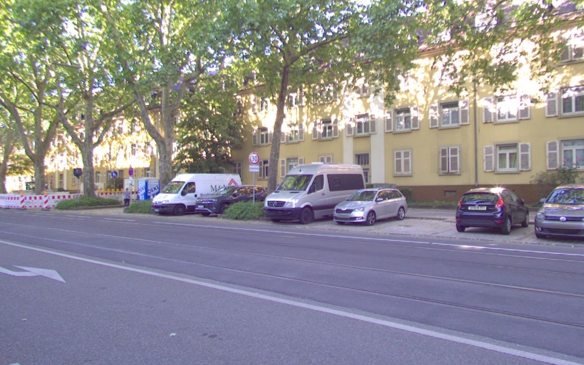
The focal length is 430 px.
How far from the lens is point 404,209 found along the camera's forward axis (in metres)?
19.1

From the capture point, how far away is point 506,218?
1333 cm

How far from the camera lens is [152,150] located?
4966 cm

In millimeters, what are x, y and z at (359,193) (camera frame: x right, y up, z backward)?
(3001, -457, -18808)

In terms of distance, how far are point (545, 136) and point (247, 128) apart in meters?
24.6

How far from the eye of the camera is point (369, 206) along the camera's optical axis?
677 inches

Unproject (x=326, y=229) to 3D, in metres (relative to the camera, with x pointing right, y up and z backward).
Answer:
(1.36, -1.77, -16.81)

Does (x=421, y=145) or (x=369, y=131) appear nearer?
(x=421, y=145)

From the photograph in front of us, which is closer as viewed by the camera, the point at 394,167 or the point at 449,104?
the point at 449,104

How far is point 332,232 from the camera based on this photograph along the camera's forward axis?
15.3 m

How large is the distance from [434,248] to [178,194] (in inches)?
689

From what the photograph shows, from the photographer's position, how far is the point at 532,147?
2425 cm

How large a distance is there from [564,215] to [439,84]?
17923 mm

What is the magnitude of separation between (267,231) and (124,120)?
44.2 m

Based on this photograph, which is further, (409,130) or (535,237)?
(409,130)

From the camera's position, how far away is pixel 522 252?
9072 mm

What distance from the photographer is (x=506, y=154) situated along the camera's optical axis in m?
25.4

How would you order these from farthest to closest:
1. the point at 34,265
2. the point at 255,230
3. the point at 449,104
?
the point at 449,104 > the point at 255,230 > the point at 34,265

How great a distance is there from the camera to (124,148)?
53802 mm

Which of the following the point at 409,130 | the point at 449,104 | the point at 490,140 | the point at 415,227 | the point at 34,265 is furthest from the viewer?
the point at 409,130

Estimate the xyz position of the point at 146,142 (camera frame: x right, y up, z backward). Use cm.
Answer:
(-1689, 456, -5065)

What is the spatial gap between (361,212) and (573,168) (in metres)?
13.8

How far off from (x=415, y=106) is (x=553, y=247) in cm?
1982
